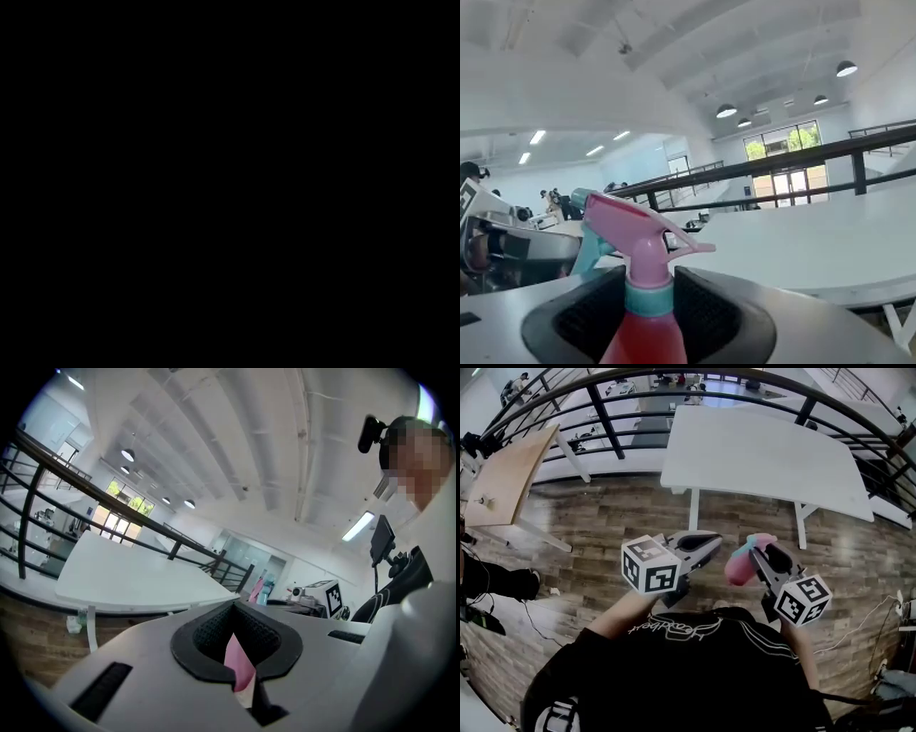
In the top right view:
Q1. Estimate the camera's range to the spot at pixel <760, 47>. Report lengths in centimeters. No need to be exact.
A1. ~404 cm

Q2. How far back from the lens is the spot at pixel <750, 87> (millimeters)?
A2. ~6188 mm

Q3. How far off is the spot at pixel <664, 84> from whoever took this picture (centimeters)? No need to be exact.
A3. ~506 cm

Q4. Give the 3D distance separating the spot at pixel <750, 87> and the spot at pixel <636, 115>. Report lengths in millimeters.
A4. ~4711 mm

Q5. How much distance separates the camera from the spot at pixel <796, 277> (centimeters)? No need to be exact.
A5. ~40 cm

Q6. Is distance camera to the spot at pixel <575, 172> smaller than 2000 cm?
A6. Yes

